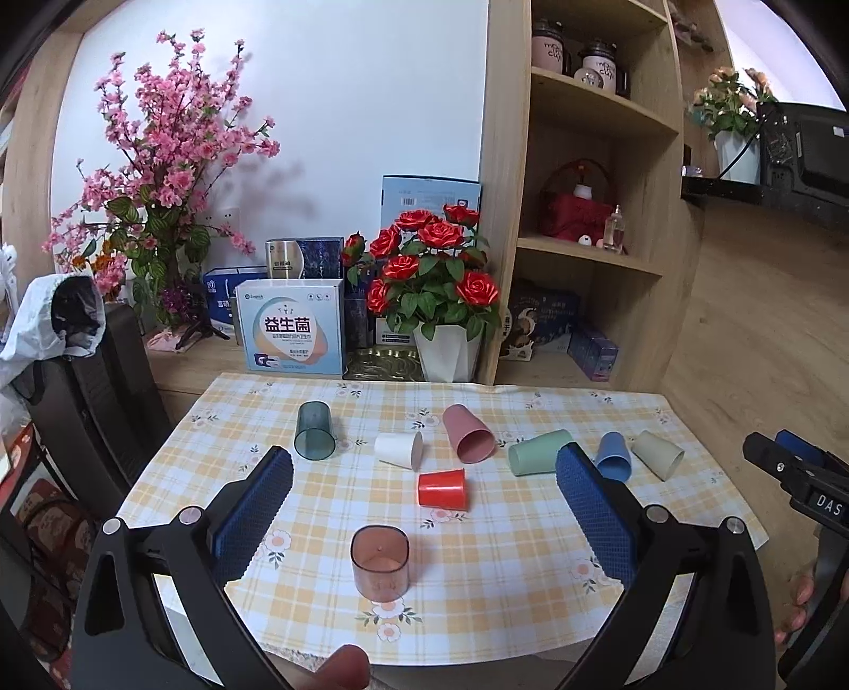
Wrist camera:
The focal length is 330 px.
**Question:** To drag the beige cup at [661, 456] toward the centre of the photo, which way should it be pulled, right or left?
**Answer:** left

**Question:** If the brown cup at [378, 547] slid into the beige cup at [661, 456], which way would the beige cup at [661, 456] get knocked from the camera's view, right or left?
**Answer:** right

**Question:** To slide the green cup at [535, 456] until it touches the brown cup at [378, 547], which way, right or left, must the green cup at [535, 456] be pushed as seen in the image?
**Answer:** left

